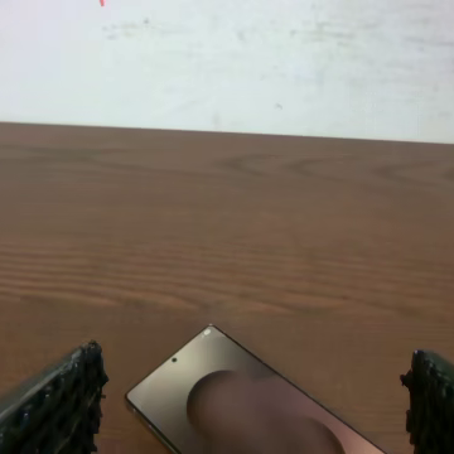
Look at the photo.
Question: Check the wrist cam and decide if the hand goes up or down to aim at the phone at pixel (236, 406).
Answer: down

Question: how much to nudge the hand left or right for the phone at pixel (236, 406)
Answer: 0.7 inches to the left

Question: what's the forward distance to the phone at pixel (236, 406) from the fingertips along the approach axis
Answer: 4.1 inches

